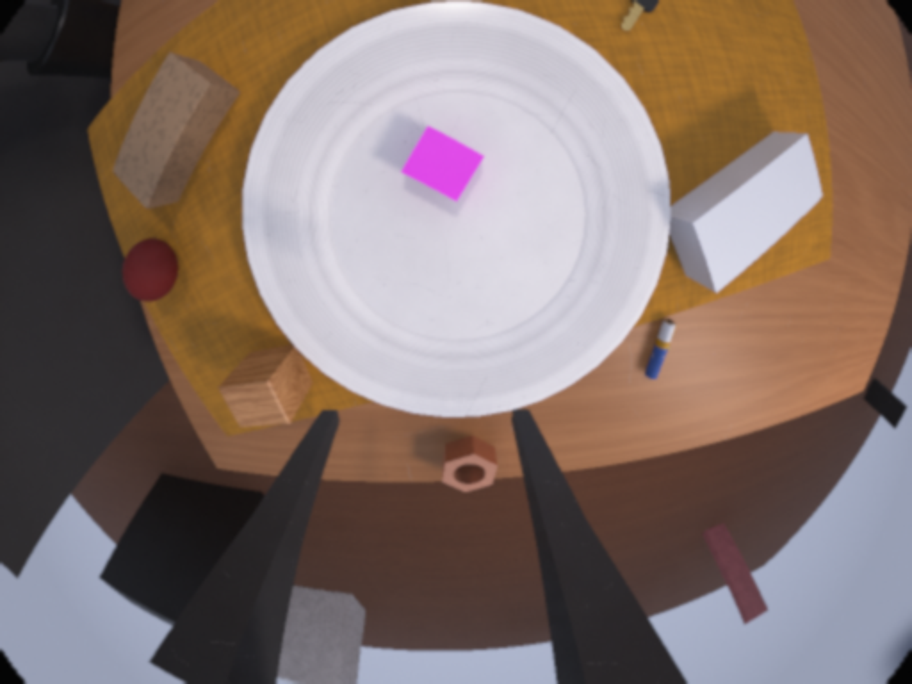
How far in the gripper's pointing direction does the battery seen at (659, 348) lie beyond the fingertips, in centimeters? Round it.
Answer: 8 cm
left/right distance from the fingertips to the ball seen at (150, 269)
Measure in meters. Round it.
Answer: 0.17 m to the left
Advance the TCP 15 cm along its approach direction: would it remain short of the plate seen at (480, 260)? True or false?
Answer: false
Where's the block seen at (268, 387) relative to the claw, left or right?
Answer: left
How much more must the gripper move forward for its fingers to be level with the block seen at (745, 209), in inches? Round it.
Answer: 2 in
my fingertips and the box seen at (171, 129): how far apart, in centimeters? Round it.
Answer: 20 cm
